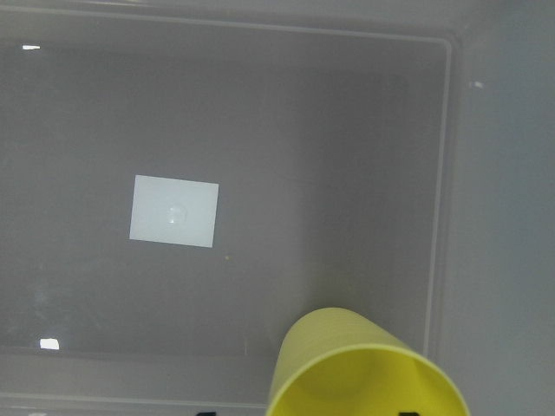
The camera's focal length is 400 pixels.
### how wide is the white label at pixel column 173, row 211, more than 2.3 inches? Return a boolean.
false

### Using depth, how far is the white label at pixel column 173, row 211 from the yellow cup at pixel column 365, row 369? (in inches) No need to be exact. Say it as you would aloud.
five inches

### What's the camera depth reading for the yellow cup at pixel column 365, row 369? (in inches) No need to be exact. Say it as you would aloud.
nine inches

